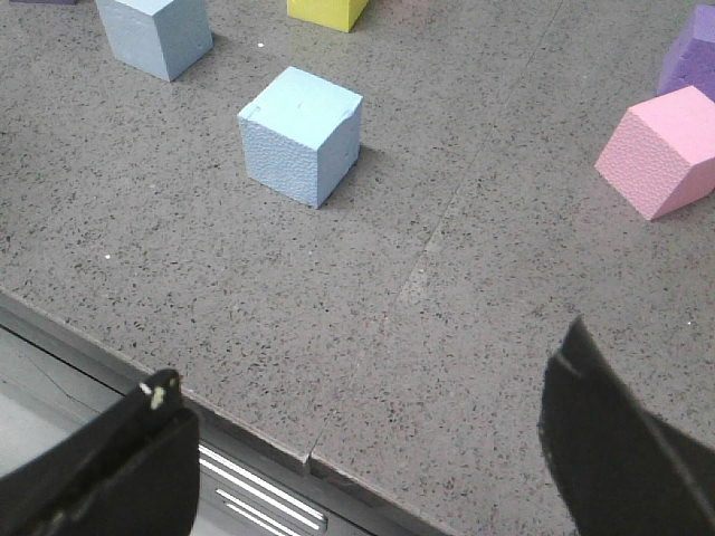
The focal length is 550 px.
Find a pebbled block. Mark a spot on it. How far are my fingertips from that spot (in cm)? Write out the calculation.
Where the fingertips would meet: pixel (368, 405), depth ≈ 11.7 cm
Pebbled block: pixel (301, 135), depth ≈ 34.7 cm
Forward = object depth − fingertip depth = 34.7 − 11.7 = 23.0 cm
Right of the fingertips ≈ -3.6 cm
Down from the fingertips ≈ -10.7 cm
Total distance = √(forward² + right² + down²) = √(23.0² + (-3.6)² + (-10.7)²) = 25.6 cm
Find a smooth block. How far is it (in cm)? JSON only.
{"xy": [156, 34], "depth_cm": 42.1}
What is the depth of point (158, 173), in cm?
40.1
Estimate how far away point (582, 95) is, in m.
0.48
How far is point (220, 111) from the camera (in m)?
0.44
